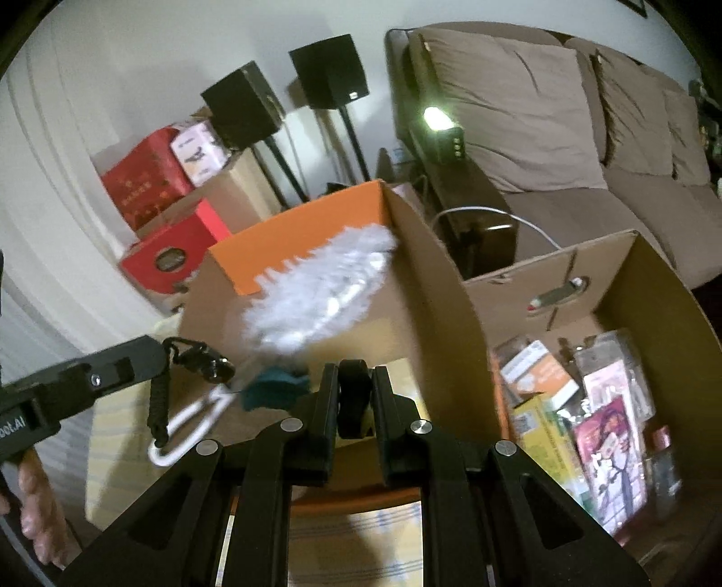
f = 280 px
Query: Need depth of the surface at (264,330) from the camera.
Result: about 231 millimeters
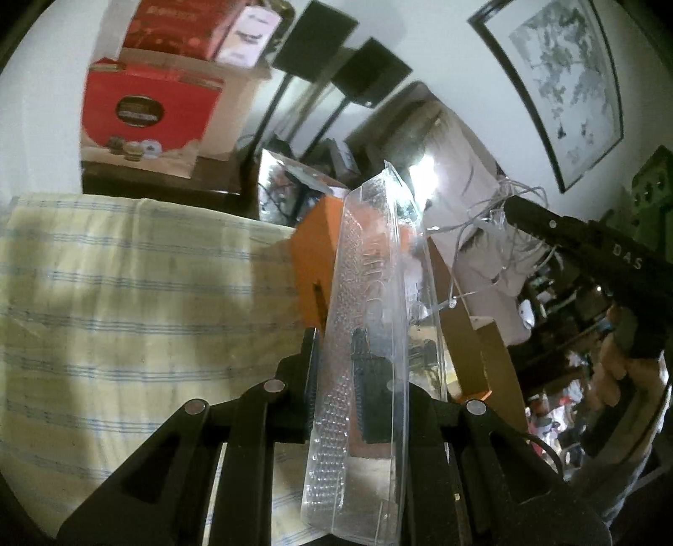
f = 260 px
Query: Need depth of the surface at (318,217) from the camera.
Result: about 300 millimeters
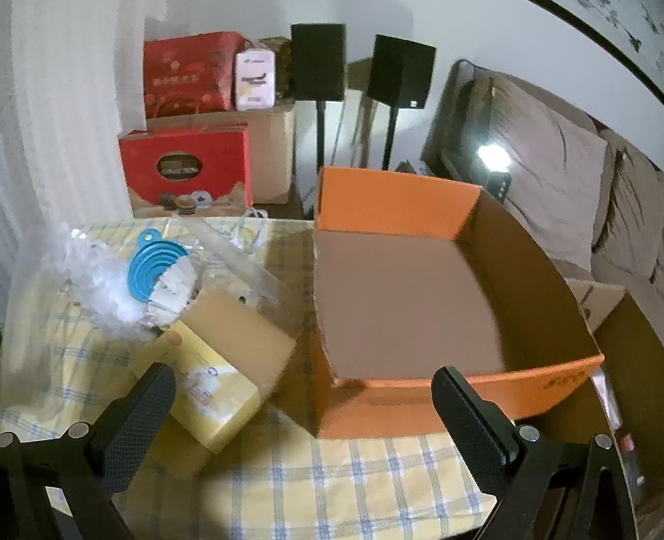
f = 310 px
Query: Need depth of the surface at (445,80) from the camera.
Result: about 900 millimeters
